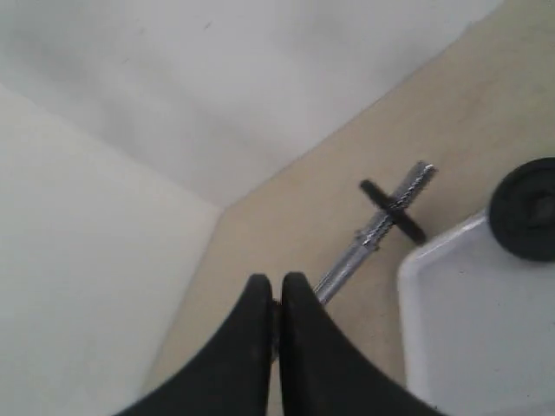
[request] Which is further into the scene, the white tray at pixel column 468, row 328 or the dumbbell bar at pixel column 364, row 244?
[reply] The dumbbell bar lies farther out.
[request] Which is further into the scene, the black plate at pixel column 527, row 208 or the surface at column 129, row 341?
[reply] The surface at column 129, row 341 lies farther out.
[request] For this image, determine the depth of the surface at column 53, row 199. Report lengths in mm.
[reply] Close to 966 mm.
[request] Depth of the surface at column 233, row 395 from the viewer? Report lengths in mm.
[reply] It's roughly 64 mm from the lens.
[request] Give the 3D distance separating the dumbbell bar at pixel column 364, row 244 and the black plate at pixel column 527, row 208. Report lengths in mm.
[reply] That's roughly 164 mm.
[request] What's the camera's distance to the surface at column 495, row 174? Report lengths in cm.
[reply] 45.1 cm, roughly.
